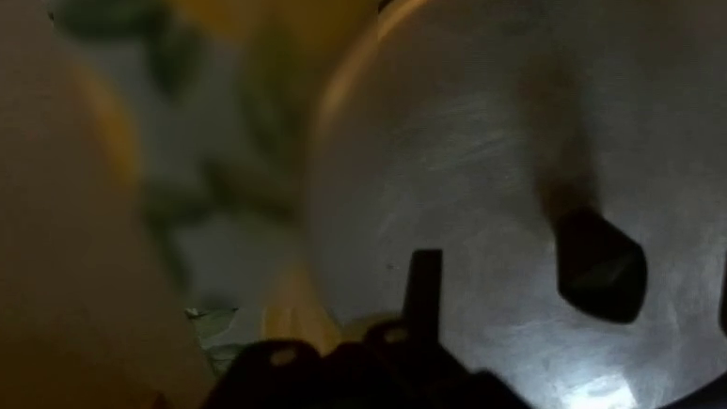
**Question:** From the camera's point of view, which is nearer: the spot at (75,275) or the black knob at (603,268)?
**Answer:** black knob at (603,268)

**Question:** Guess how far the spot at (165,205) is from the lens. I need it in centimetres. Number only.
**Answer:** 27

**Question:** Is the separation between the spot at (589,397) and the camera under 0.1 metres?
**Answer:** no

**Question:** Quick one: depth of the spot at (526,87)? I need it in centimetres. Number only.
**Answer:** 17

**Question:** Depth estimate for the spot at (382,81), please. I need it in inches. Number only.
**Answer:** 7

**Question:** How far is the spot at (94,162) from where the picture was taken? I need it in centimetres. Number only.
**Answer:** 108

